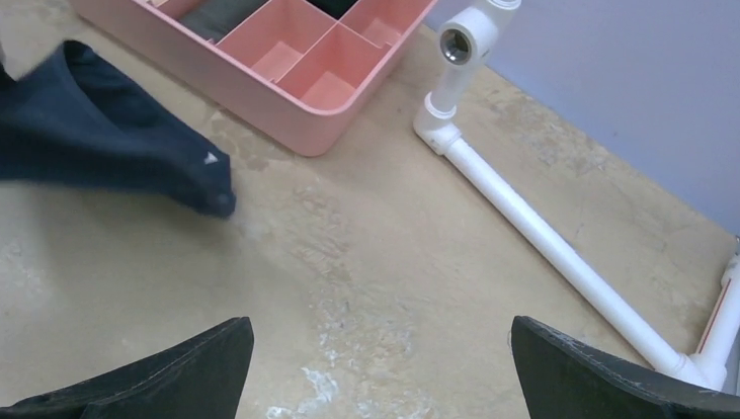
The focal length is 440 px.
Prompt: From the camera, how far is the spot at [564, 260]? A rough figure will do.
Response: 42 cm.

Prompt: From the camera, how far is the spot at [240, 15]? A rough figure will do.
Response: 41 cm.

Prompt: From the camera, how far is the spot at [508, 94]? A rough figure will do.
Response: 54 cm.

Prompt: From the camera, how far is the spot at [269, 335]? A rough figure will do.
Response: 35 cm.

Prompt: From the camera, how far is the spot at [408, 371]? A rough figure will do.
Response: 36 cm.

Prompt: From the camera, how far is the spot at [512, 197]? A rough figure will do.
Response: 43 cm.

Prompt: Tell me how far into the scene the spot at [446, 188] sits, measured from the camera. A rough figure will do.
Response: 45 cm.

